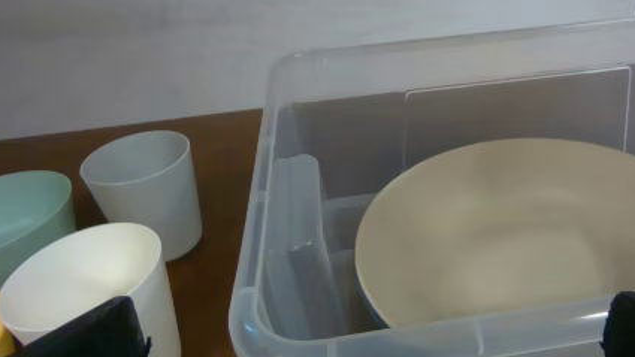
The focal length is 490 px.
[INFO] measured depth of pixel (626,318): 0.08 m
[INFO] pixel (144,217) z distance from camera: 0.37 m
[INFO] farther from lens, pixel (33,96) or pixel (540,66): pixel (33,96)
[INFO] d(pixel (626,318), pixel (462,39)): 0.31 m
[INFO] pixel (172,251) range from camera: 0.40 m
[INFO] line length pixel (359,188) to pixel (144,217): 0.17 m
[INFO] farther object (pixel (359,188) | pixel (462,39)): pixel (359,188)
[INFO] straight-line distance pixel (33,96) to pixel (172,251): 0.37 m
